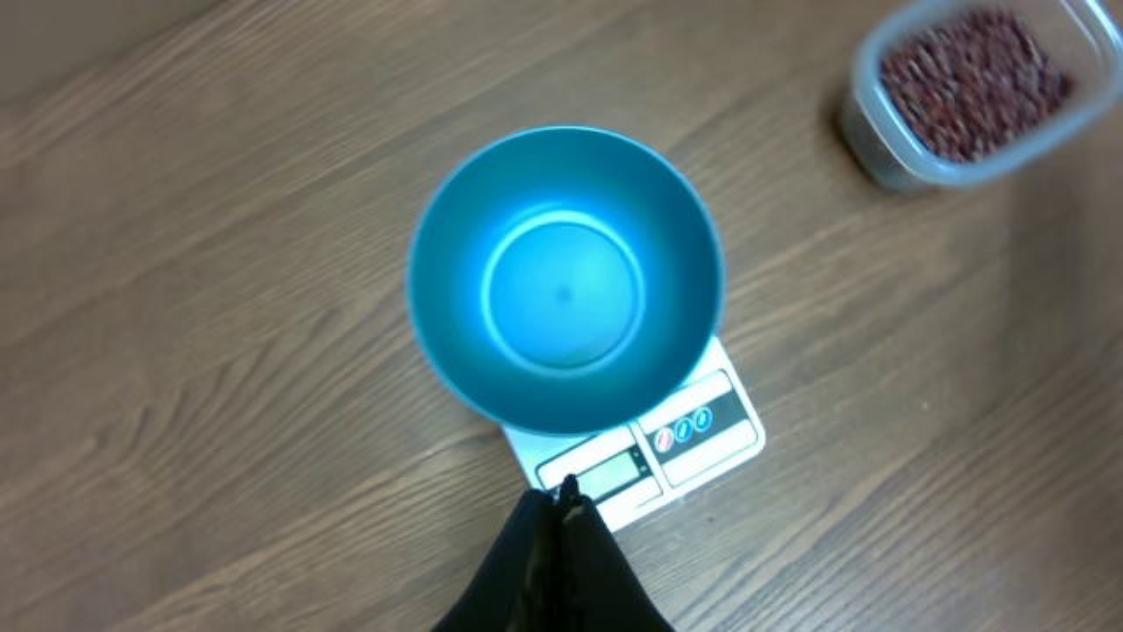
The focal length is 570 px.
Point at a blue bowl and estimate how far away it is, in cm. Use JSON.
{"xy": [567, 272], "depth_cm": 36.8}
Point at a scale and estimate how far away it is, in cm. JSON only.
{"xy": [657, 457], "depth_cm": 37.2}
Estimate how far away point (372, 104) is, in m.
0.422
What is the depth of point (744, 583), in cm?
38.0
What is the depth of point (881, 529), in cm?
38.6
